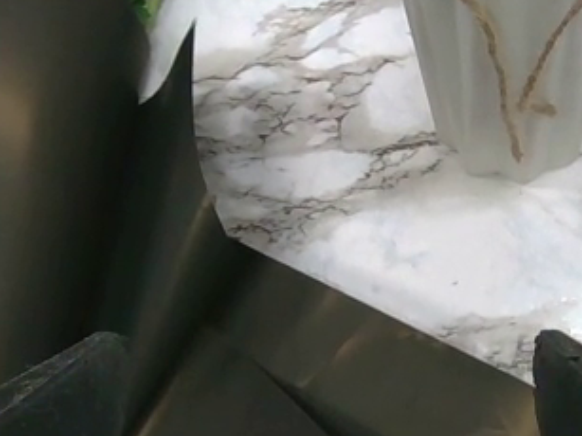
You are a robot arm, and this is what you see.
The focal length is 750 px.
Which is nearer in depth, the point at [169, 4] or the point at [476, 88]? Answer in a sentence.
Answer: Of the point at [169, 4] and the point at [476, 88], the one in front from the camera's view is the point at [476, 88].
How far away does the point at [165, 302] sit from the point where this was shot? Answer in centimeters. Answer in a sentence.
Answer: The point at [165, 302] has a depth from the camera of 34.9 centimetres.
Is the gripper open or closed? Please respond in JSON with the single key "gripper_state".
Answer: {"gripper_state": "open"}
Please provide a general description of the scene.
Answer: A large, dark, glossy sheet-like material with folds and a pointed corner fills much of the left and lower part of the view. Beyond it lies a pale surface on which a whitish, translucent container with twine stands at the upper right. A small patch of green is visible near the top left.
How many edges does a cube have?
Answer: Twelve edges
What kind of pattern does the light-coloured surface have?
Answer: It has a marble-like pattern of irregular grey and brown veins.
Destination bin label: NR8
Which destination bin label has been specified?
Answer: NR8
